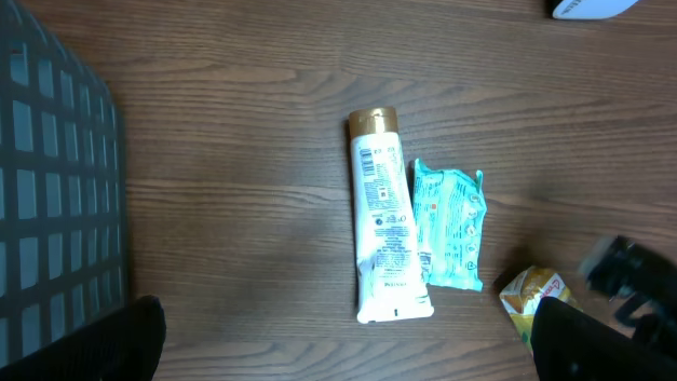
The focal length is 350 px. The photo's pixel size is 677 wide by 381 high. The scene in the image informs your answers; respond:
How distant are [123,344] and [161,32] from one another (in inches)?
14.26

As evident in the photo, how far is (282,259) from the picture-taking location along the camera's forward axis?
1.183 ft

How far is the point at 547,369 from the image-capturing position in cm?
8.1

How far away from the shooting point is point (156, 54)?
1.161ft

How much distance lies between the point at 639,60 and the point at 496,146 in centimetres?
21.7

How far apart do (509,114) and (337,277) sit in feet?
0.868

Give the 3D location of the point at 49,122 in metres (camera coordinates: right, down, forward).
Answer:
(-0.174, -0.041, 0.211)

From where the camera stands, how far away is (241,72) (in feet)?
1.190

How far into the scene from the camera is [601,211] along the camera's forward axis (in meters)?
0.403

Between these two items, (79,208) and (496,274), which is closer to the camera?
(79,208)

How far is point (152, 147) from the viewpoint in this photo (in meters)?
0.350

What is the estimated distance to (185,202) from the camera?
0.352 metres

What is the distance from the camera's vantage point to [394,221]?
334 mm

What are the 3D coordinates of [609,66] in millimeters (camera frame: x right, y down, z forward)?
(324, -148, 411)

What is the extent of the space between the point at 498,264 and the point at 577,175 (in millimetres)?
142

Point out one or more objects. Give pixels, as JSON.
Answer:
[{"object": "dark wire basket", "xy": [50, 191]}]

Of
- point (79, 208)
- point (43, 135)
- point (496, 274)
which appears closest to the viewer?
point (43, 135)

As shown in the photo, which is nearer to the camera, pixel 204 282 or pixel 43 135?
pixel 43 135
